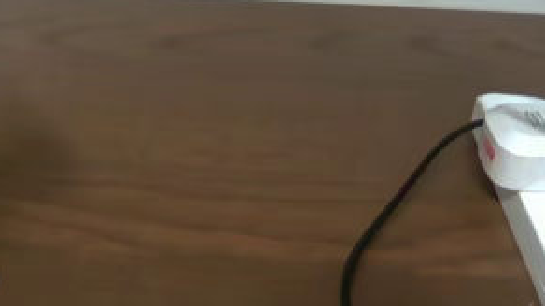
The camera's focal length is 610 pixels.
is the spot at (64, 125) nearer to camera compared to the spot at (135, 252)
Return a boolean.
false
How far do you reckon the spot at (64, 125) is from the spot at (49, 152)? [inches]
1.2 inches
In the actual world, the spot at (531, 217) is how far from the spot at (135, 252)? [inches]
8.3 inches
